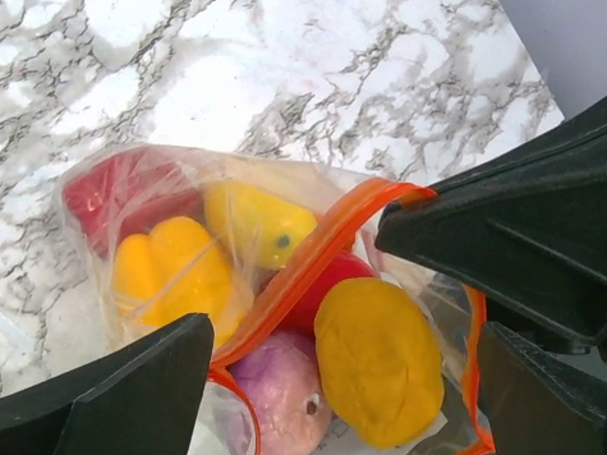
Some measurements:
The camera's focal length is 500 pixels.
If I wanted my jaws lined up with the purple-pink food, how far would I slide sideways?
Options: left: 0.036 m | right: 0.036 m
left: 0.036 m
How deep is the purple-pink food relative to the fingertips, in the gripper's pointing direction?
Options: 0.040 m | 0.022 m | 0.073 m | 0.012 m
0.040 m
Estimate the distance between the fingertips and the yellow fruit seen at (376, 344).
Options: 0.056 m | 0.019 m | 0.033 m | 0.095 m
0.095 m
